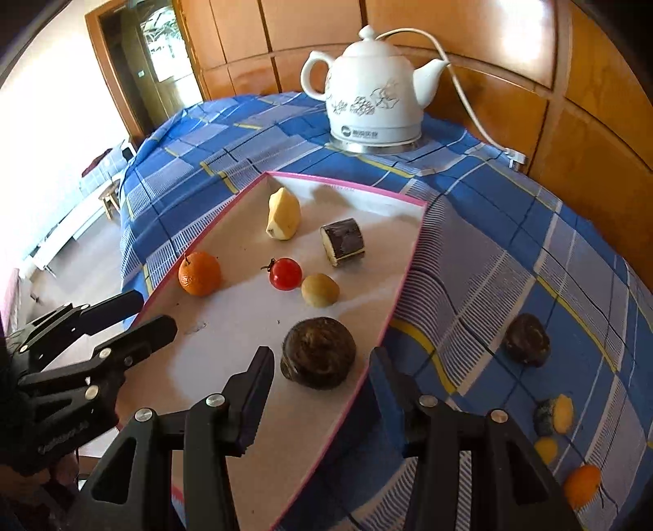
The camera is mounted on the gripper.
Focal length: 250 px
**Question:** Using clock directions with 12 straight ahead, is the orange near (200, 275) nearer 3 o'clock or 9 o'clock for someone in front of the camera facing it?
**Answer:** 3 o'clock.

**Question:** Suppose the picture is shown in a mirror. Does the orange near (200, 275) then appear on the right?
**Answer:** Yes.

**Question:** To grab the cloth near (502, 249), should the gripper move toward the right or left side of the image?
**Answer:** Right.

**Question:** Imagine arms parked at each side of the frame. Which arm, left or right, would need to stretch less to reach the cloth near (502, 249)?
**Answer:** Right.

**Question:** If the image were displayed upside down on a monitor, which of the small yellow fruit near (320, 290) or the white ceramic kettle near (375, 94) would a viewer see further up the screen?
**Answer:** The small yellow fruit.

